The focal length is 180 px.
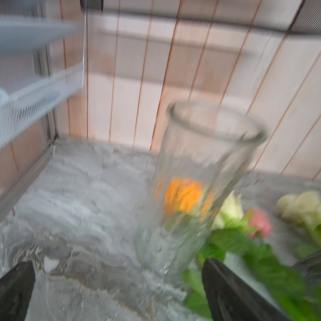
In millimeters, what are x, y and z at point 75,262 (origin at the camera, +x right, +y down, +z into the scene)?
(-113, 127, 218)

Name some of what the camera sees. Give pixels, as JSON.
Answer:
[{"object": "orange rose", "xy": [182, 196]}, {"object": "clear vase", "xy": [213, 130]}]

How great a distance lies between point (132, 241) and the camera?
0.264 m

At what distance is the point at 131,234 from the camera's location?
0.273 m

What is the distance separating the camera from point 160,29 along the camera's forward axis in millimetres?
393

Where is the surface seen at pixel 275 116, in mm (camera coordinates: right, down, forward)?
(255, -95, 492)

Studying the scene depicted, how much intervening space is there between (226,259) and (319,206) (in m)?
0.245

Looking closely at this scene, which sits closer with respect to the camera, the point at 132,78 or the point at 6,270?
the point at 6,270

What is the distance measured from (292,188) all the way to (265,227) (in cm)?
16.2

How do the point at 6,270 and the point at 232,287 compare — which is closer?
the point at 232,287

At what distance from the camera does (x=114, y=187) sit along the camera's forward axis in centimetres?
34.0

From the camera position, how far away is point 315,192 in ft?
1.536

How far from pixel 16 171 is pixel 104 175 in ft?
0.618

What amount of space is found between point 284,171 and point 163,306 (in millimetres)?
422

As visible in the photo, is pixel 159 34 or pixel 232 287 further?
pixel 159 34

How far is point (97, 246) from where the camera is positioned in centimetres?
24.3

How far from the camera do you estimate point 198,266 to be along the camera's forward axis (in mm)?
262

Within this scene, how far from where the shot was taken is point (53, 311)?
0.173 meters
